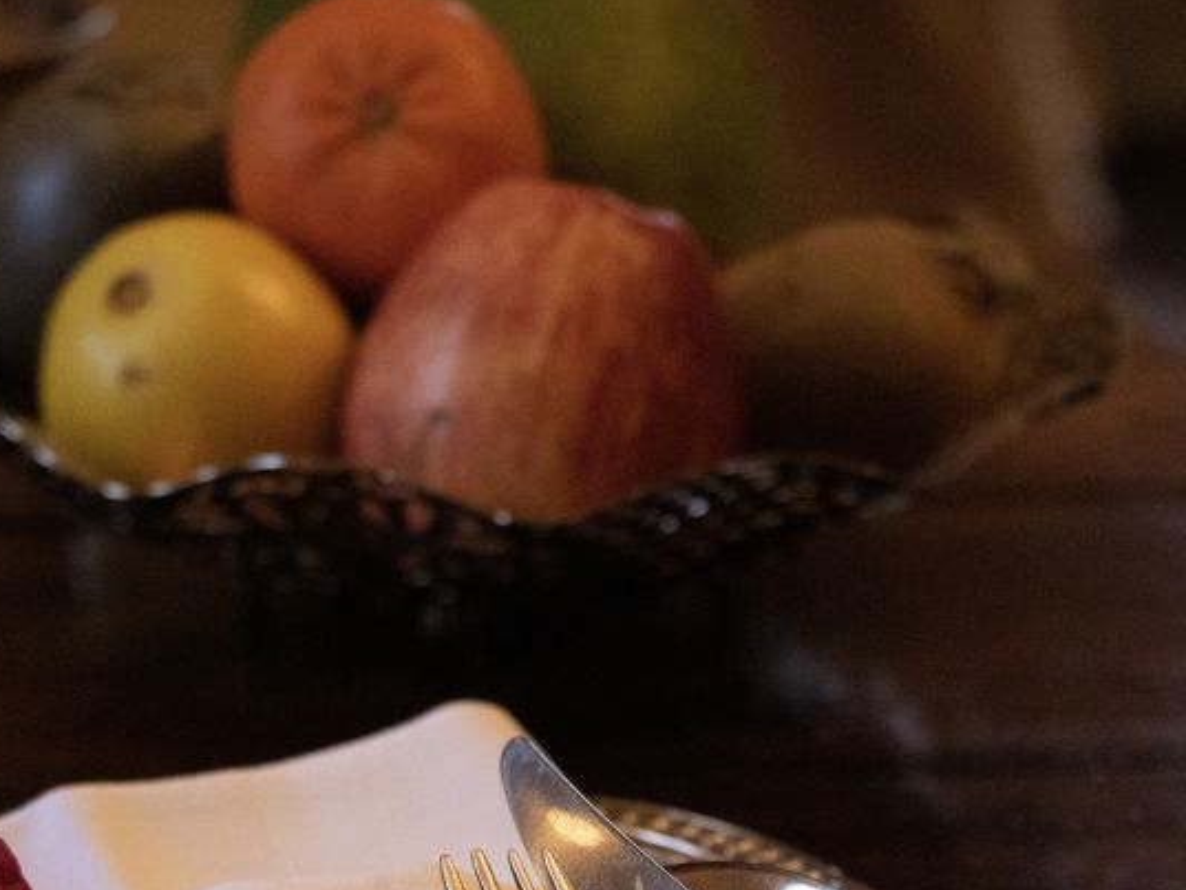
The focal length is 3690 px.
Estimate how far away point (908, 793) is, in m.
0.724
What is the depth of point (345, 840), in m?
0.636
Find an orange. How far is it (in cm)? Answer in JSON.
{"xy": [374, 126], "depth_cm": 81.1}
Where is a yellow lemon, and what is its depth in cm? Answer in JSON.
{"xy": [191, 352], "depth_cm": 77.5}
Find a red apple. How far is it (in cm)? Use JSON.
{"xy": [544, 354], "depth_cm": 75.1}
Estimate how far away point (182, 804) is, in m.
0.634
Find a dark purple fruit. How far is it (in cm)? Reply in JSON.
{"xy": [78, 191], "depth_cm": 82.4}
